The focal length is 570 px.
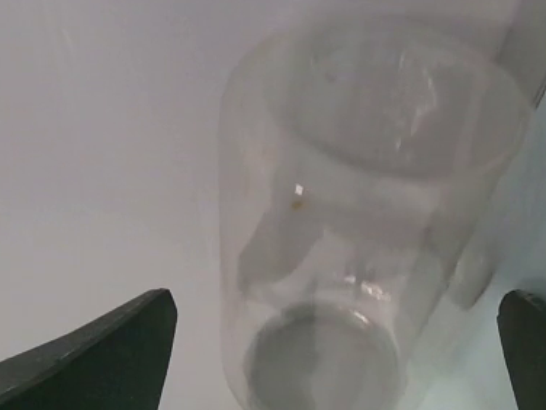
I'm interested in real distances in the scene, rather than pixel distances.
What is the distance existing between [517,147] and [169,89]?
8.5 centimetres

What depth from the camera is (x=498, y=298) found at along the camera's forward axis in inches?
5.72

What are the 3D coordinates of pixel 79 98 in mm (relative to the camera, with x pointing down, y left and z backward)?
(-25, 45, -141)

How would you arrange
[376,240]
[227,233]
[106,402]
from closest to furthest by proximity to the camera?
[106,402]
[376,240]
[227,233]

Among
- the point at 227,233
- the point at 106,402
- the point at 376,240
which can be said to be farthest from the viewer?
the point at 227,233

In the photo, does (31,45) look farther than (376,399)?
No

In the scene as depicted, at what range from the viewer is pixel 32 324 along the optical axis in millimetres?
195

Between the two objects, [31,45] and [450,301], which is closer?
[31,45]

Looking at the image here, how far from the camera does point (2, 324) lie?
19.1 centimetres

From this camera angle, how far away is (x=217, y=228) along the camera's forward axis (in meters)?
0.18

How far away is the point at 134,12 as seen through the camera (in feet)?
0.42

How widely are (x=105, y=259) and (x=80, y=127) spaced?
0.166 feet

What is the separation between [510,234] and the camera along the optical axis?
0.450 feet

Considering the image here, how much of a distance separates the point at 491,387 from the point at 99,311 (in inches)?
5.10

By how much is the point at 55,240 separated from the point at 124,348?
6.2cm

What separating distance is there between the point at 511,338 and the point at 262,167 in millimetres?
78

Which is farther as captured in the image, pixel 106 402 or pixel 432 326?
pixel 432 326

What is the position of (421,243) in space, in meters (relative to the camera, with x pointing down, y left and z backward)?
(0.011, -0.041, -0.151)

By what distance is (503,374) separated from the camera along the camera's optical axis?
148mm

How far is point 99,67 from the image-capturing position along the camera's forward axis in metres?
0.14

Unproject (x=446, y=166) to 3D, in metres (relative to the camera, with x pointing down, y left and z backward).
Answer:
(-0.010, -0.044, -0.139)

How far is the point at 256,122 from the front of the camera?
0.489 feet
